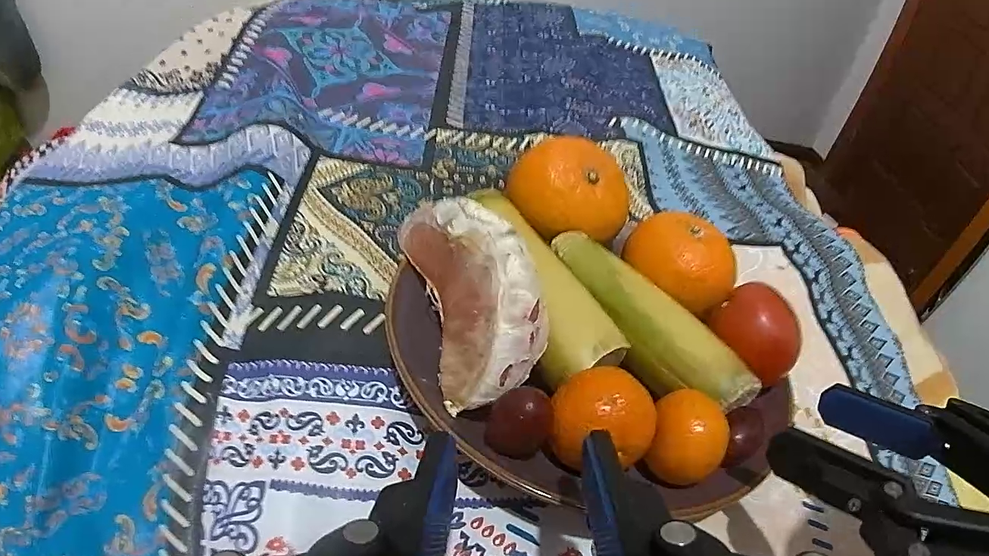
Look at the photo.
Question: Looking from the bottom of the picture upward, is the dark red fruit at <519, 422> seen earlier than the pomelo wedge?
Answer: yes

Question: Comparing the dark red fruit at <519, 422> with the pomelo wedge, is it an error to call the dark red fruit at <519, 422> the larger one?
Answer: yes

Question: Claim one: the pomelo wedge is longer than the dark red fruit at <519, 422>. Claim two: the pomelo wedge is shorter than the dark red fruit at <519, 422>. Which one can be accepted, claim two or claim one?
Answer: claim one

